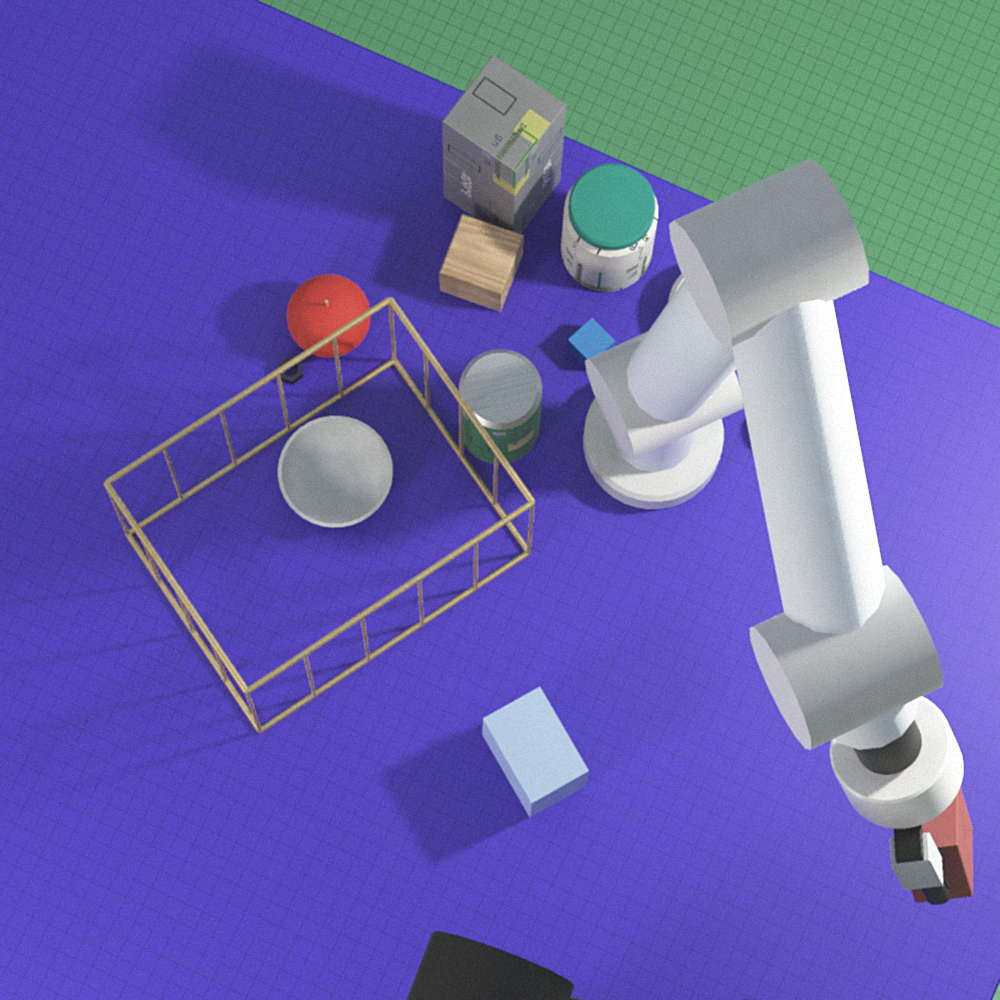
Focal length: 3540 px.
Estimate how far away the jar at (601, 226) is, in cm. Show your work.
Actual size ≈ 7.3 cm
Endpoints: (563, 223), (654, 232)
Size in pixels = √((654 − 563)² + (232 − 223)²) = 91 px
Distance = focal length × actual size ÷ size in pixels = 3540 × 7.3 ÷ 91 = 284.0 cm
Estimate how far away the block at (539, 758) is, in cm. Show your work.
Actual size ≈ 8.8 cm
Endpoints: (508, 705), (562, 798)
Size in pixels = √((562 − 508)² + (798 − 705)²) = 108 px
Distance = focal length × actual size ÷ size in pixels = 3540 × 8.8 ÷ 108 = 288.4 cm
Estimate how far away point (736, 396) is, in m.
2.717
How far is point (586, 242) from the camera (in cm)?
284.4
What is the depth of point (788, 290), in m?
2.145
